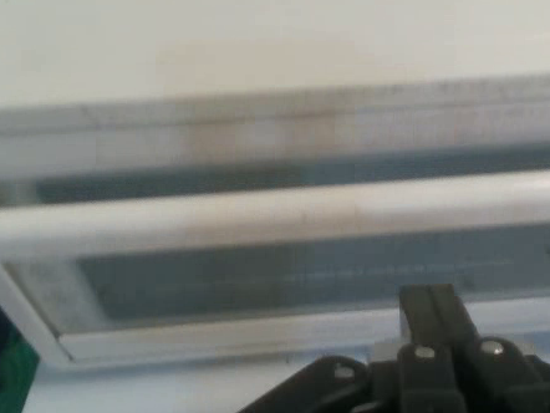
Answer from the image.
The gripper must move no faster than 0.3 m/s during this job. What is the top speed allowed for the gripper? The gripper may move at up to 0.3 m/s.
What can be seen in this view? A pale frame with a handle-like bar, a grey panel, a black gripper and a bit of green
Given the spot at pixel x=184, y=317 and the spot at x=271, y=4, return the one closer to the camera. the spot at x=271, y=4
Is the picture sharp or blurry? Blurry
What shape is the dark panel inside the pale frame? A long rectangle
